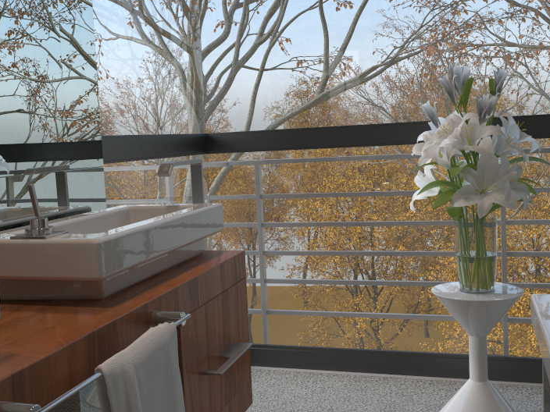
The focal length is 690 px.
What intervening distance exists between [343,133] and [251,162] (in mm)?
4902

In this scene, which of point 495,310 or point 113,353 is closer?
point 113,353

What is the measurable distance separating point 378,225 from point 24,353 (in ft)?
19.2

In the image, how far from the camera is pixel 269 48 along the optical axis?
15471mm

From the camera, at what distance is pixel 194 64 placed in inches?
563

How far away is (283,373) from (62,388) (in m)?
2.02

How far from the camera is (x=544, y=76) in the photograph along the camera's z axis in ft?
14.4

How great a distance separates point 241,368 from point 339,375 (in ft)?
3.56

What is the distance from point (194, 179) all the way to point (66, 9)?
67 cm

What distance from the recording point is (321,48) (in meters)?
5.19

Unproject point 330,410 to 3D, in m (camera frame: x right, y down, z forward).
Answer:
(0.21, 0.78, 2.66)

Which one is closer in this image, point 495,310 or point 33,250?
point 33,250

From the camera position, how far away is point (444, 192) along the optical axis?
7.55 ft

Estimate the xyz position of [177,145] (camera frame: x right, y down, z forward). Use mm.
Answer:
(-401, -249, 2832)

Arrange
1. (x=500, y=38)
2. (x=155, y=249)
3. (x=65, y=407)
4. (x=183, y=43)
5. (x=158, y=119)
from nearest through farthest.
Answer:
1. (x=65, y=407)
2. (x=155, y=249)
3. (x=183, y=43)
4. (x=500, y=38)
5. (x=158, y=119)

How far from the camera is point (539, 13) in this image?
44.3ft

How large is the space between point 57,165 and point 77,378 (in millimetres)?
874

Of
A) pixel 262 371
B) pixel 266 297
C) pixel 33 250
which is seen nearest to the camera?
pixel 33 250

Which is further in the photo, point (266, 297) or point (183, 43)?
point (183, 43)

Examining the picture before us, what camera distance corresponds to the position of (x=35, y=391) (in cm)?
109

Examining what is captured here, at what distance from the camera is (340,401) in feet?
9.02

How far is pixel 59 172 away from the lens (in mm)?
1970

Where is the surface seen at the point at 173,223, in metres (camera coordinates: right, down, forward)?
(-0.26, 0.04, 1.76)
